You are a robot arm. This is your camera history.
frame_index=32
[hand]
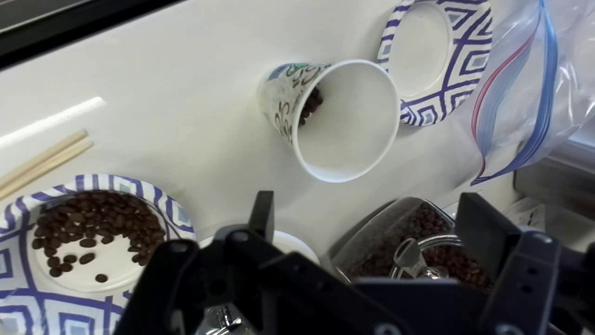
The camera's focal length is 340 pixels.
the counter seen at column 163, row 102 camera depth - 287 millimetres
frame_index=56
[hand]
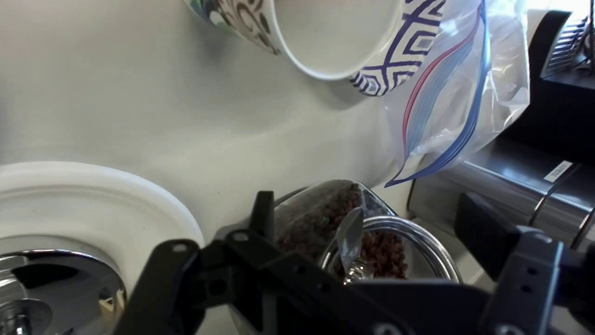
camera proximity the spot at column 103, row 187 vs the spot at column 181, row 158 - the spot at column 103, row 187
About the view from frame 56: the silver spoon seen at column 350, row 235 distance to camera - 249 millimetres
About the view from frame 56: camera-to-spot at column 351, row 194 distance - 303 millimetres
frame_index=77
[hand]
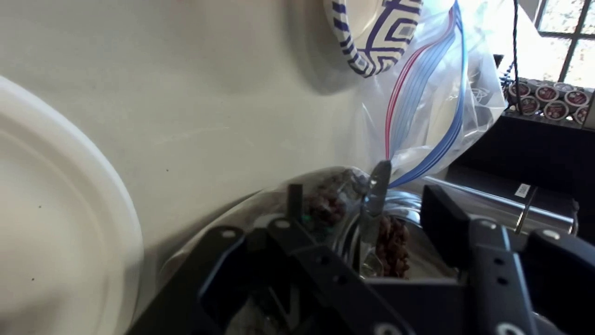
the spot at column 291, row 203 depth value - 142 millimetres
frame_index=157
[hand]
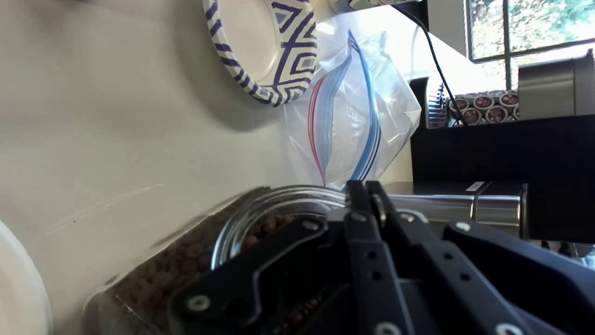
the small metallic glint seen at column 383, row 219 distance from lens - 135 millimetres
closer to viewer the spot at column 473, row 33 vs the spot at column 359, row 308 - the spot at column 359, row 308
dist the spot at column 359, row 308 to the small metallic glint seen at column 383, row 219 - 64 millimetres
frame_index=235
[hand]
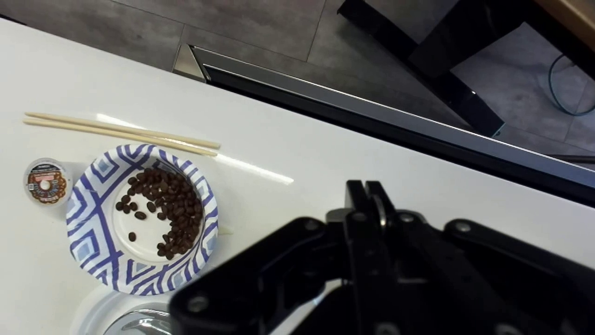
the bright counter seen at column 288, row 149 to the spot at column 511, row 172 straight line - 257 millimetres
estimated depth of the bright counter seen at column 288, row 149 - 360 millimetres
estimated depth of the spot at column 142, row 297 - 377 millimetres
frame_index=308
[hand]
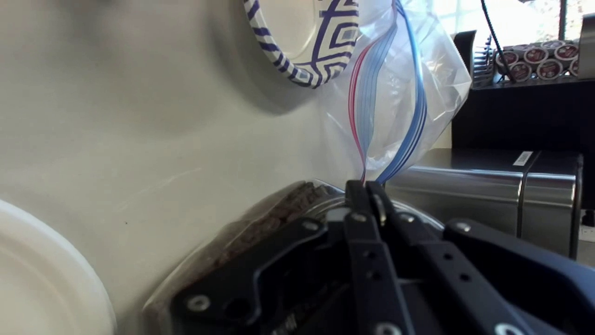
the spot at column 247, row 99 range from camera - 282 millimetres
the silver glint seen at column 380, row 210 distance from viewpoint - 139 millimetres
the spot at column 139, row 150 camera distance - 216 millimetres
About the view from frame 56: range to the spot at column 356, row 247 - 252 millimetres
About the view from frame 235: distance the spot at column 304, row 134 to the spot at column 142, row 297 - 254 millimetres
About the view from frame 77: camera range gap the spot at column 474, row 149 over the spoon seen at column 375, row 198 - 536 millimetres
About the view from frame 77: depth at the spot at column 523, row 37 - 988 millimetres
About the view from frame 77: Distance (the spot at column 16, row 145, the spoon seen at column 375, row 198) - 164 millimetres
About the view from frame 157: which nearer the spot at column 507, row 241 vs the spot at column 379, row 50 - the spot at column 507, row 241
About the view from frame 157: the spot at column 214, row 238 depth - 179 millimetres
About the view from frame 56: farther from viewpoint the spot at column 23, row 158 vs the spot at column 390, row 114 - the spot at column 390, row 114
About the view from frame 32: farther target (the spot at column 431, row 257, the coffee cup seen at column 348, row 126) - the spot at column 431, row 257
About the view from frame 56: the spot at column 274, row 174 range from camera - 331 millimetres
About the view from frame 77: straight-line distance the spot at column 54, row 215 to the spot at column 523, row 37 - 1195 millimetres
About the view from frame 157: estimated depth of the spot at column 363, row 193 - 153 millimetres
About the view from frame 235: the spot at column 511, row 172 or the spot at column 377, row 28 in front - the spot at column 511, row 172
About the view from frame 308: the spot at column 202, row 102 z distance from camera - 249 millimetres
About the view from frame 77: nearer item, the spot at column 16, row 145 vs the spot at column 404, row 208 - the spot at column 16, row 145
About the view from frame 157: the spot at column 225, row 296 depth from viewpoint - 87 millimetres
